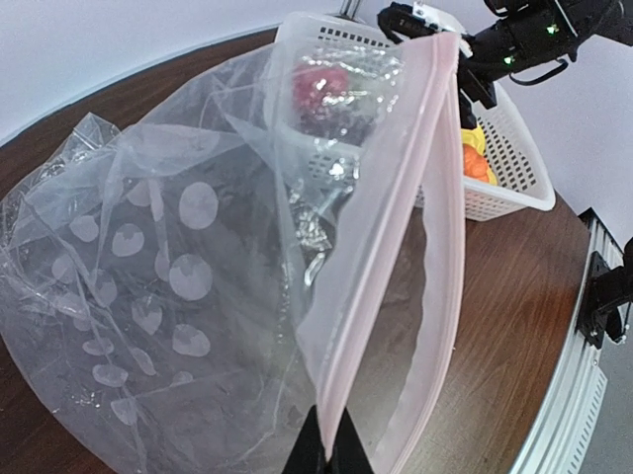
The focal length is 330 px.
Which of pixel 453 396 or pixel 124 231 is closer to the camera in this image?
pixel 124 231

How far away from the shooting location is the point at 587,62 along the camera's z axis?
0.401 meters

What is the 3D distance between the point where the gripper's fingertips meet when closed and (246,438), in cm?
18.3

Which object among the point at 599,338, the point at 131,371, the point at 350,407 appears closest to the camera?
the point at 131,371

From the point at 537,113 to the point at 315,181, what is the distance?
0.501 metres

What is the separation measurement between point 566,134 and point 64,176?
798 mm

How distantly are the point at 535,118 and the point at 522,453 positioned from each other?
1.911 feet

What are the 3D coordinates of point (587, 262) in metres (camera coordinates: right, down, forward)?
(0.481, 0.027, 0.479)

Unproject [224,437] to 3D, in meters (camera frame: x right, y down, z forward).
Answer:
(-0.080, 0.152, 0.227)

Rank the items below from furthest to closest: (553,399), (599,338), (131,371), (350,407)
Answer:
(599,338) → (553,399) → (350,407) → (131,371)

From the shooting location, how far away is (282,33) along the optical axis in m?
0.323

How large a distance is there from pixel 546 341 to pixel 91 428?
1.709 feet

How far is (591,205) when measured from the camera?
54.9 centimetres

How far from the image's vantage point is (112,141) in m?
0.314

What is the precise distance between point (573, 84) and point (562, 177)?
0.198m

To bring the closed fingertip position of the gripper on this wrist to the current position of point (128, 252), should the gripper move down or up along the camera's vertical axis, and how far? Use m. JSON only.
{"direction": "up", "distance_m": 0.048}

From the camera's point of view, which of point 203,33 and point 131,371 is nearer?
point 131,371

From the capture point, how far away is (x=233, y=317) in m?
0.275

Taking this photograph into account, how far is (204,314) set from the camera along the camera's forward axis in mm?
269

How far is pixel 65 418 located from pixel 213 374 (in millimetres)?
141

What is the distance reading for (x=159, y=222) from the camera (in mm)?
291

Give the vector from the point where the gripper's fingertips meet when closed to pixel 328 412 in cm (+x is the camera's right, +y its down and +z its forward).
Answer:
(0.0, -1.2, -1.7)

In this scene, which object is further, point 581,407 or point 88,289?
point 581,407

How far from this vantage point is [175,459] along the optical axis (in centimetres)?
20.8

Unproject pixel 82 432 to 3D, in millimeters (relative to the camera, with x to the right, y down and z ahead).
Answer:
(-200, 152, 194)

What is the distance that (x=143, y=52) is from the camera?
15.42 inches

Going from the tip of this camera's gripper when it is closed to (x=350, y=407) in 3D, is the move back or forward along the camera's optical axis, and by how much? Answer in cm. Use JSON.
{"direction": "forward", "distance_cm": 18.0}
